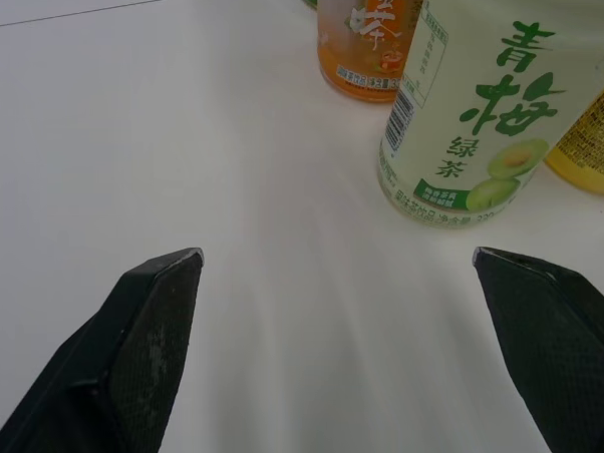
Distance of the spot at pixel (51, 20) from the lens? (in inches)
The depth is 9.3 inches.

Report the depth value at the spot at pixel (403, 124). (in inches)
Approximately 5.6 inches.

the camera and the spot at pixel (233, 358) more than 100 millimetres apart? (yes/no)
yes

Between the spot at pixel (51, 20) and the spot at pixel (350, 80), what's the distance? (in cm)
Estimated: 18.7 centimetres.

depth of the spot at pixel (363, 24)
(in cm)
It's 16.7 centimetres away.

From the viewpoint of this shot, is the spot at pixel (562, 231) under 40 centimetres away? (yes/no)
yes

